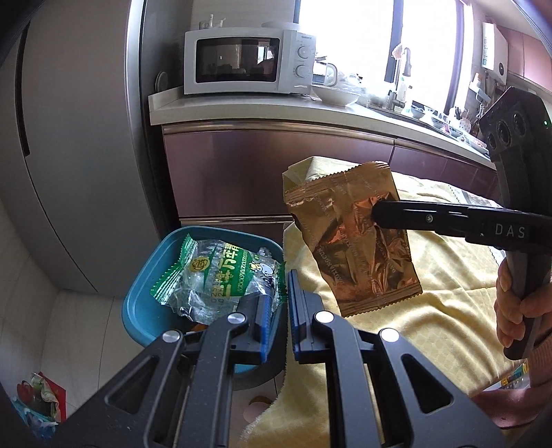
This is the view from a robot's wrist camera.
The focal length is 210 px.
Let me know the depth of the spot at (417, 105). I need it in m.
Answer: 1.037
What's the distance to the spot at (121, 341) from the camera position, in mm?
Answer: 639
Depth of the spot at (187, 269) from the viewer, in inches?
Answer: 4.3
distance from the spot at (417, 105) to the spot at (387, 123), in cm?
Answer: 90.8
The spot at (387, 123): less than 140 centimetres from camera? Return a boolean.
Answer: True
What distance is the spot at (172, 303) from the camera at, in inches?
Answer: 3.7
